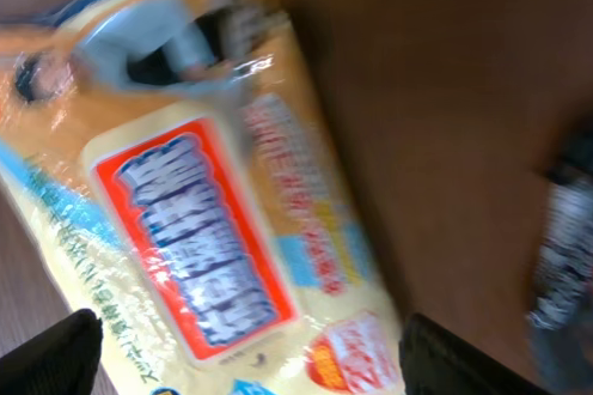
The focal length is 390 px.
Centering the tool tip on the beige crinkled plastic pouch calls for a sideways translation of 1.6in to the left.
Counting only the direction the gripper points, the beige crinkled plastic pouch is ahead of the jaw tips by 2.4in.
